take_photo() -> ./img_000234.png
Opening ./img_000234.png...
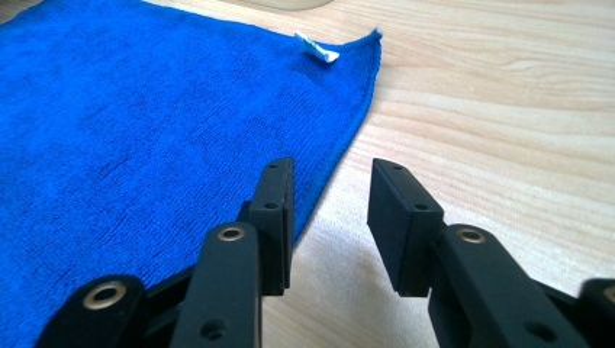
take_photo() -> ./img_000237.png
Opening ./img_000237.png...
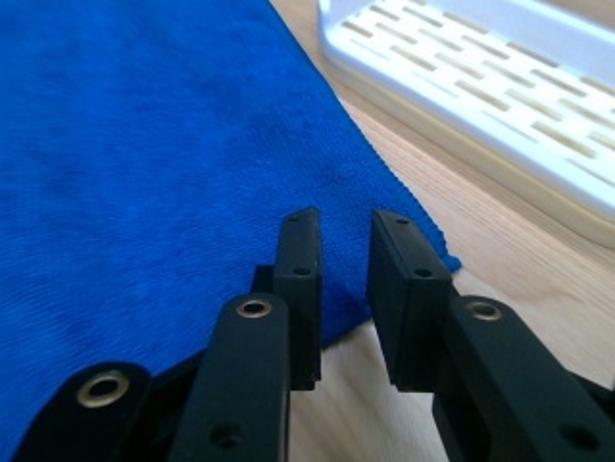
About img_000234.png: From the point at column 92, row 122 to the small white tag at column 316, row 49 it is 138 millimeters.
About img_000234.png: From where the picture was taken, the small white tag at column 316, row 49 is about 185 millimeters away.
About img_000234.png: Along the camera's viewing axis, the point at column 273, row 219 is 73 millimeters out.
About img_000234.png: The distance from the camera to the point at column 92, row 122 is 182 millimeters.
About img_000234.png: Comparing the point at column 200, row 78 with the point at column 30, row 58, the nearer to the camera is the point at column 200, row 78.
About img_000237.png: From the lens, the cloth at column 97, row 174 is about 160 millimeters away.
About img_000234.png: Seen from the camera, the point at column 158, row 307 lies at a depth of 61 millimeters.
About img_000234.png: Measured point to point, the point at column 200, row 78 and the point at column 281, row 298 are 138 millimeters apart.
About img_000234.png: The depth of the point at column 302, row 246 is 134 millimeters.
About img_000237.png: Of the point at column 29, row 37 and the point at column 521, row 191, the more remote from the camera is the point at column 29, row 37.
